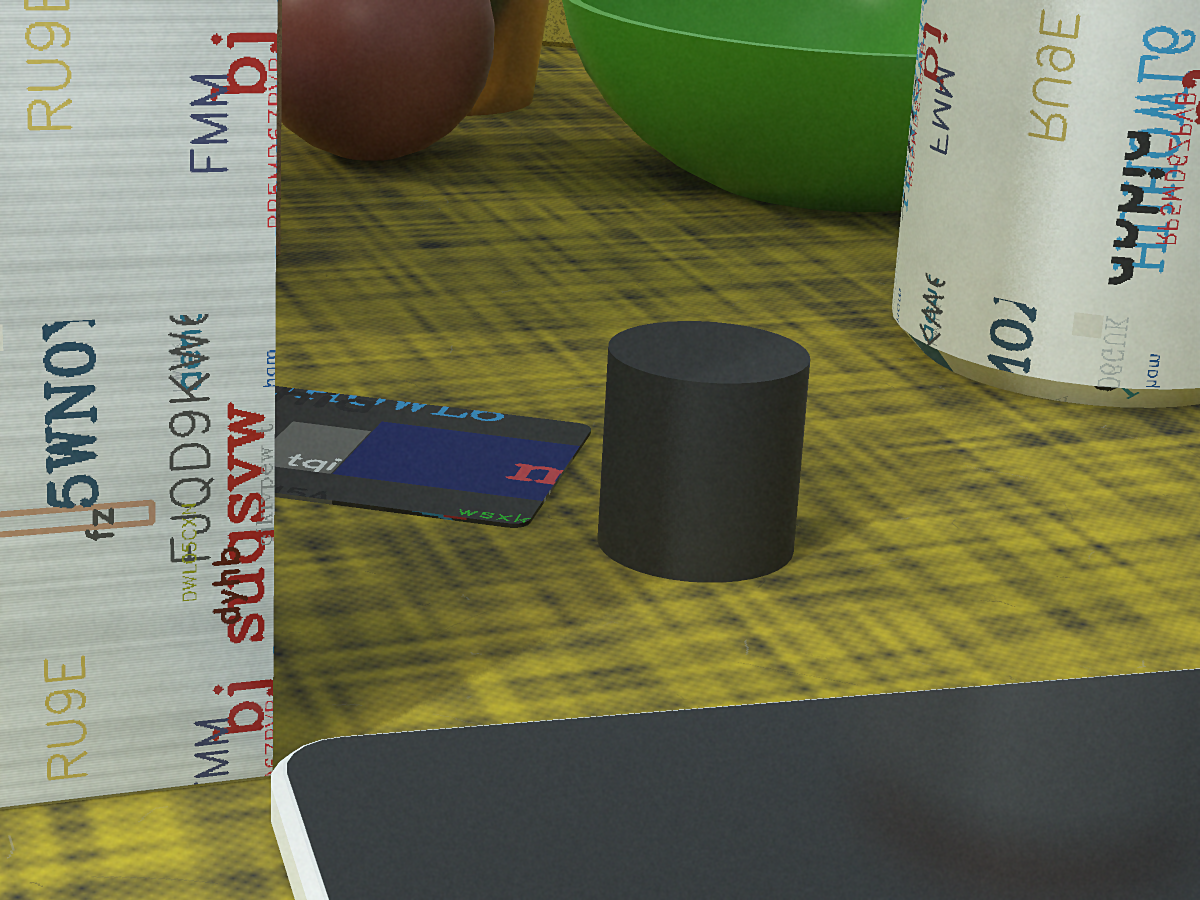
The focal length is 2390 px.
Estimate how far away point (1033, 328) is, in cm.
47.6
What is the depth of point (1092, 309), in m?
0.471
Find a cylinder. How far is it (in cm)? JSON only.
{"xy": [702, 450], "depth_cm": 38.0}
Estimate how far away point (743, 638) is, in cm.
36.8
